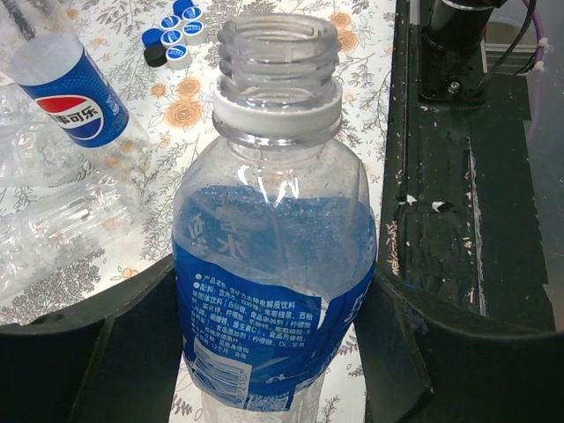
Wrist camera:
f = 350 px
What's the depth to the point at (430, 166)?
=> 354 millimetres.
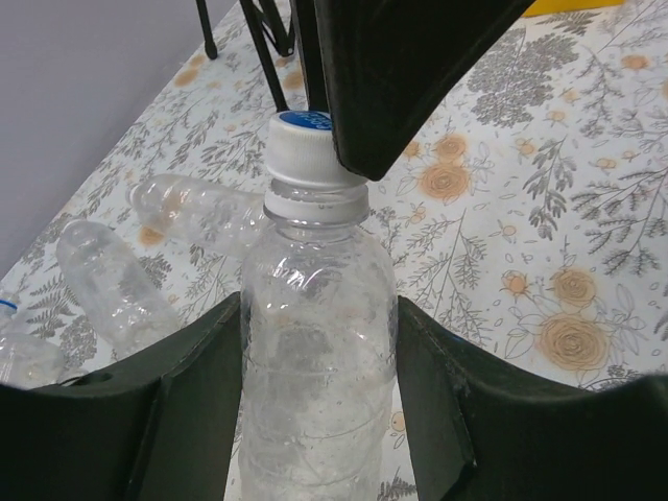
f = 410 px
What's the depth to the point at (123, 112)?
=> 604 millimetres.
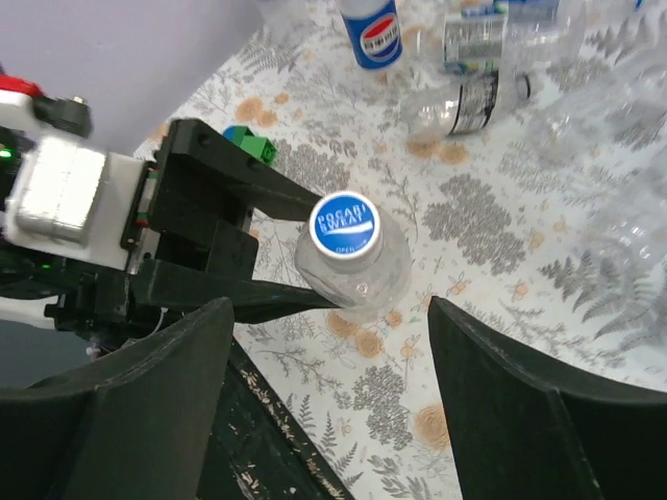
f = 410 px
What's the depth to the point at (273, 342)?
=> 487 millimetres.
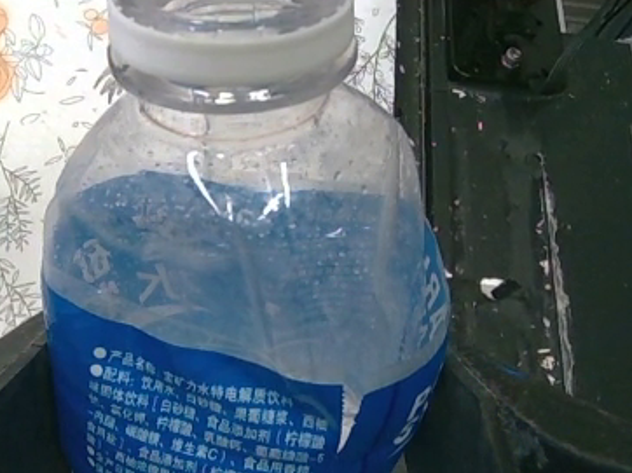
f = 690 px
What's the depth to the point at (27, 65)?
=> 369 millimetres.
